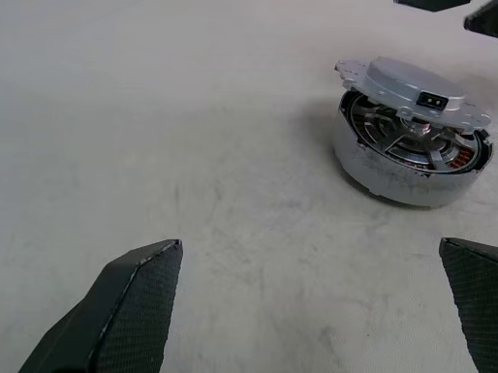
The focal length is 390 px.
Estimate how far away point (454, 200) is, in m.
0.225
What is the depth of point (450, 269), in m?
0.100
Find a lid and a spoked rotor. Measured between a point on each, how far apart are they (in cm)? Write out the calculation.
Lid: at (415, 88), depth ≈ 20.2 cm
Spoked rotor: at (383, 130), depth ≈ 22.1 cm
Offset in the image plane ≈ 2.1 cm
Depth offset = 22.1 - 20.2 = 1.9 cm
Straight-line distance = sqrt(offset in the image plane^2 + depth offset^2) = sqrt(2.1^2 + 1.9^2) = 2.8 cm
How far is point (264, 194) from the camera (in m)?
0.213
